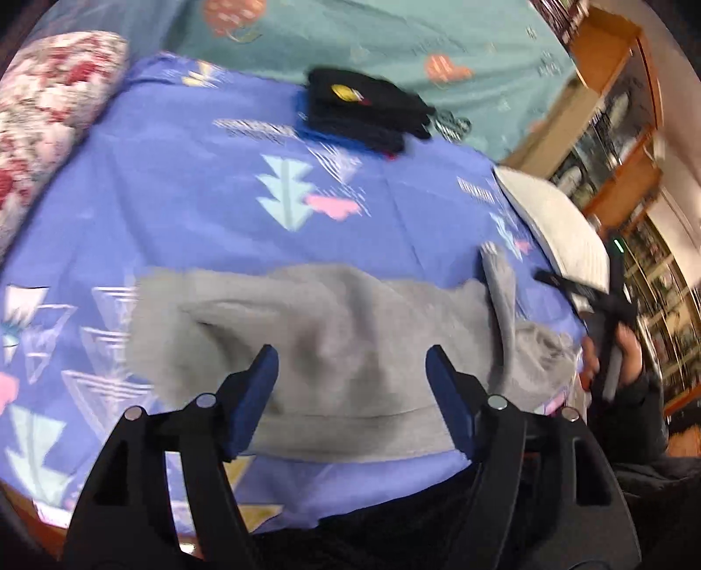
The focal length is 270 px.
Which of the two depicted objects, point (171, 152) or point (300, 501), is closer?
point (300, 501)

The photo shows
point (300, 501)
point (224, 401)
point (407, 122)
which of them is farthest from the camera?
point (407, 122)

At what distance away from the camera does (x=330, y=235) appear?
37.0 cm

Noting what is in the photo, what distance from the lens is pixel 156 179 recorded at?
288 mm

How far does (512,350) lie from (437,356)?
27.3 centimetres

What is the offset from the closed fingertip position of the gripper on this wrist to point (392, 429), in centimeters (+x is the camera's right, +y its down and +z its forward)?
(3.5, 8.7, 6.5)

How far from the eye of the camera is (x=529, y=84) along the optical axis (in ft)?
1.965

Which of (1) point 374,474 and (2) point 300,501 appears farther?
(1) point 374,474

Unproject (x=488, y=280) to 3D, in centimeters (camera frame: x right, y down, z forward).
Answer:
(23.0, 0.1, 41.0)

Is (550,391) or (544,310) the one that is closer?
(550,391)

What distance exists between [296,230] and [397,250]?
0.155m

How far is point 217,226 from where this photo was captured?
30.0 centimetres

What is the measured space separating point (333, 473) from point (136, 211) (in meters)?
0.361

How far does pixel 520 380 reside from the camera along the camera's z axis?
30.8 cm

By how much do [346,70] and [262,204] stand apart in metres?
0.381

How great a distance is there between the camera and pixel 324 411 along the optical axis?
0.189 m

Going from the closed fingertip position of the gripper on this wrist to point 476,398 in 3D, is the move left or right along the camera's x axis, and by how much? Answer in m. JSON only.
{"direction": "right", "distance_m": 0.043}

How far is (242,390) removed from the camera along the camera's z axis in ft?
0.262

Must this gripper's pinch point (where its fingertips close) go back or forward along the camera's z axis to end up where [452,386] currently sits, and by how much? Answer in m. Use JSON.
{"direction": "back", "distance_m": 0.043}

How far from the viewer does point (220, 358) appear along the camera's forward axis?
0.637ft

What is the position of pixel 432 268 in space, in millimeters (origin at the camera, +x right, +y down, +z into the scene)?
(132, -18, 420)

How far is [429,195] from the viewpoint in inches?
21.63

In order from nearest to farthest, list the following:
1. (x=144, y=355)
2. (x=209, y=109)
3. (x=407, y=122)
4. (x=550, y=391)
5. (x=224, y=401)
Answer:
(x=224, y=401), (x=144, y=355), (x=550, y=391), (x=209, y=109), (x=407, y=122)

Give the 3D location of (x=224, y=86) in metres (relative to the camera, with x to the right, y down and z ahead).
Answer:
(-0.275, -0.423, 0.432)

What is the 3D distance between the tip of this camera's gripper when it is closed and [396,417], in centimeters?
11.1

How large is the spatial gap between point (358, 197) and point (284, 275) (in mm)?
251
